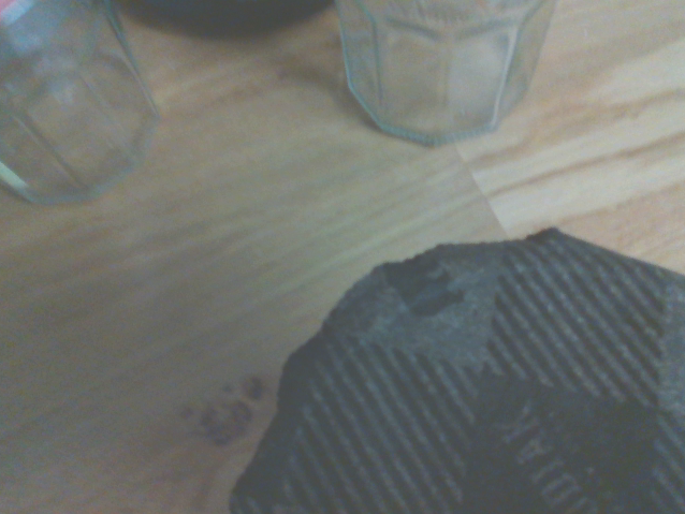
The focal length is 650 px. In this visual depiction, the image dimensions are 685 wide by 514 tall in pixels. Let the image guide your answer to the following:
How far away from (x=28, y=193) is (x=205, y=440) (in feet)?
0.37

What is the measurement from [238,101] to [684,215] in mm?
174

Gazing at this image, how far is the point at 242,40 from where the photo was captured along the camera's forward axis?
0.913 feet

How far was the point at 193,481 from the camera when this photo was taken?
20.4 cm

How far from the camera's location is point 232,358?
21.9 centimetres

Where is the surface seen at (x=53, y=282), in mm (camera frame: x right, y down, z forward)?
(-103, 9, 233)

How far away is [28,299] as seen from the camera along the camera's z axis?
23.1 cm

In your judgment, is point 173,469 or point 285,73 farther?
point 285,73

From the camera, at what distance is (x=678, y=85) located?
26.1 cm

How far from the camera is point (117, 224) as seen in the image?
243 mm

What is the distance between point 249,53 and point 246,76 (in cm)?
1.2

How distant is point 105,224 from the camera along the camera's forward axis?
24.3 centimetres

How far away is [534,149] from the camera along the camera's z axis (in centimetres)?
25.0

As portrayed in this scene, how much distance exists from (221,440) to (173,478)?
1.8 cm

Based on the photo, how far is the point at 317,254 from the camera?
234mm

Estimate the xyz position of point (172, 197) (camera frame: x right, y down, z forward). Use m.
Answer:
(-0.064, -0.022, 0.247)

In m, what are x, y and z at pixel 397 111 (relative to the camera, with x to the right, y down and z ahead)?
(0.021, -0.055, 0.245)

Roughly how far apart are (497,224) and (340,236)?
5.7cm

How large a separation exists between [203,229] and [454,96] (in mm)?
103
